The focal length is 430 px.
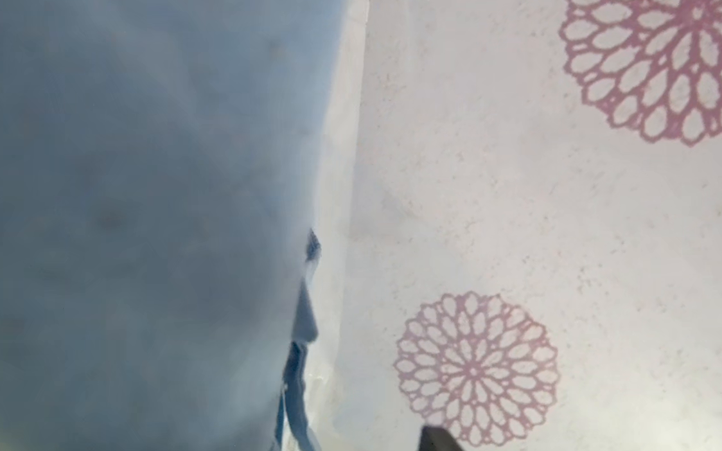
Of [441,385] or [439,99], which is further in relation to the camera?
[441,385]

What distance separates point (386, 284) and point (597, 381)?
0.749ft

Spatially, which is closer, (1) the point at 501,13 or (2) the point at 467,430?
(1) the point at 501,13

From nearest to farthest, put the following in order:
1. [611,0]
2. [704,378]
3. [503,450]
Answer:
[611,0], [704,378], [503,450]

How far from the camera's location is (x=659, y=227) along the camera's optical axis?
0.421 metres

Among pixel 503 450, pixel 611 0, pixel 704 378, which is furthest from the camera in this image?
pixel 503 450

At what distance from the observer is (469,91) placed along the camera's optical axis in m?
0.431

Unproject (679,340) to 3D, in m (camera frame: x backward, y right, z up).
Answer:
(-0.438, 0.296, -0.100)

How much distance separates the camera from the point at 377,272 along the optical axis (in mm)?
489

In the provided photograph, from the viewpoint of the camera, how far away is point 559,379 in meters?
0.470

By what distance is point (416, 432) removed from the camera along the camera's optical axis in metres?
0.519

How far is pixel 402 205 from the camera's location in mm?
468

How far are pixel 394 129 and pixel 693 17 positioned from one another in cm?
26.2

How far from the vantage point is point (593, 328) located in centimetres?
45.2

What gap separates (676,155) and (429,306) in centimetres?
26.1

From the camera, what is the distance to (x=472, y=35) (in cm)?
42.0

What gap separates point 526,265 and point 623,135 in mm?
141

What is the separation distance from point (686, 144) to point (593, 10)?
137 mm

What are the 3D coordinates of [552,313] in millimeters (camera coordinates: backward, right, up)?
(-458, 189, -82)

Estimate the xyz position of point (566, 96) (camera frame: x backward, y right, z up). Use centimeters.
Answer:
(-41.3, 18.7, 11.3)

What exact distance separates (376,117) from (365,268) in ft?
0.517

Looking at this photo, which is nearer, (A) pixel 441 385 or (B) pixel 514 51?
(B) pixel 514 51

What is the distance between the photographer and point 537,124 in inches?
16.68
